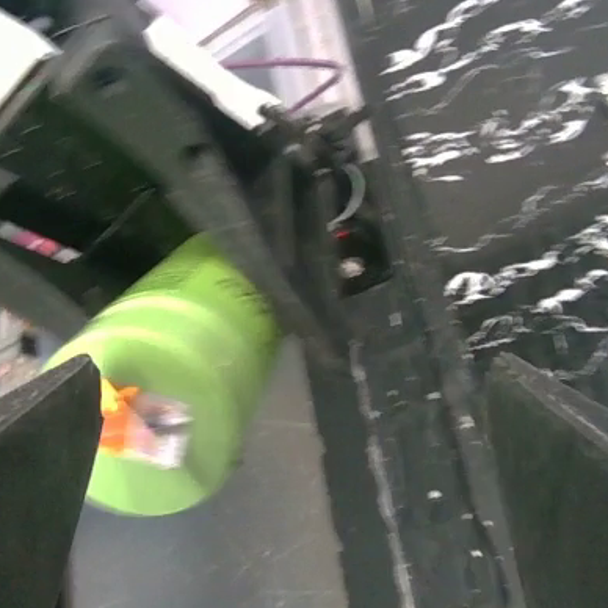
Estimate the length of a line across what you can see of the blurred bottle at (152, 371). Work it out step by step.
Real span ≈ 5.3 cm
Edges: (101, 310), (233, 469)
Span in the image = √((233 − 101)² + (469 − 310)²) = 207 px
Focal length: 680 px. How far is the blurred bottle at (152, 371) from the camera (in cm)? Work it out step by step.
Depth = focal length × real span ÷ span in the image = 680 × 5.3 ÷ 207 = 17.4 cm
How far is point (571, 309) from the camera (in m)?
0.518
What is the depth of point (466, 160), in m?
0.607
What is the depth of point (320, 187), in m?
0.254
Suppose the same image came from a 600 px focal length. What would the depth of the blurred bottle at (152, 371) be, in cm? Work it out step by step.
Depth = focal length × real span ÷ span in the image = 600 × 5.3 ÷ 207 = 15.4 cm
